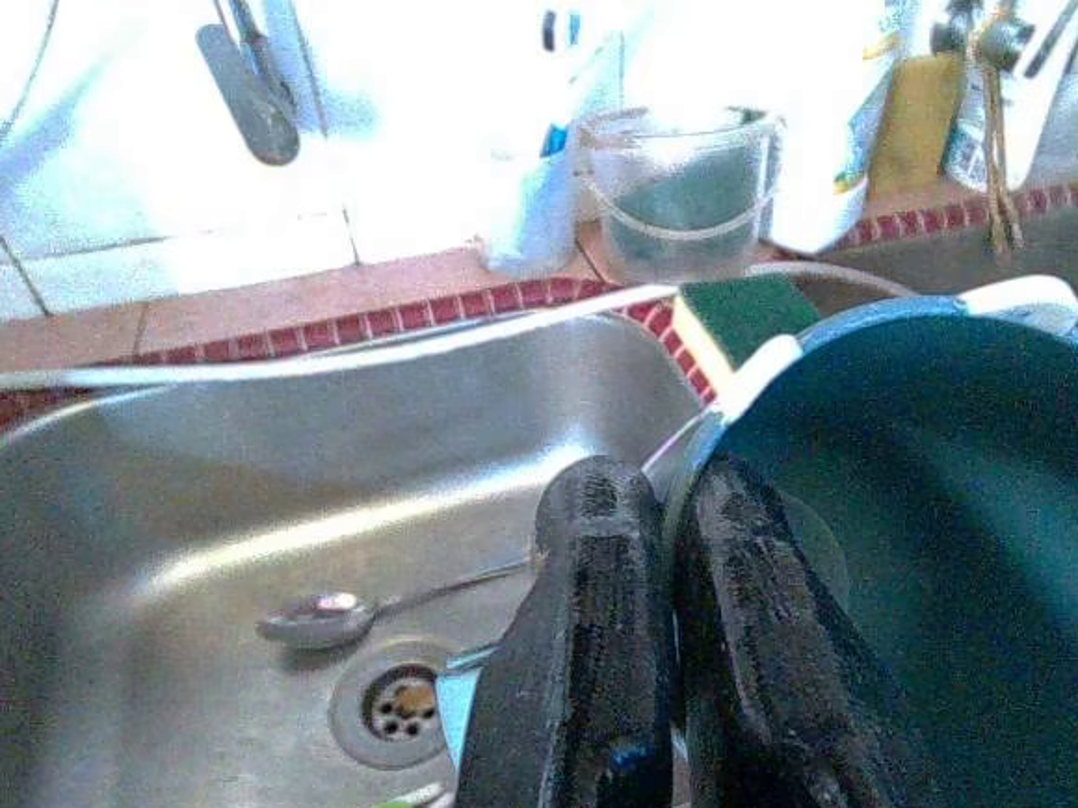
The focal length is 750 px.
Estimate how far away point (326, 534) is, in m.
0.51
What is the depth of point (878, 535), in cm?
13.1
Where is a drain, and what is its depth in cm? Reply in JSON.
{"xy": [385, 725], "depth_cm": 44.1}
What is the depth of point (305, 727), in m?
0.43
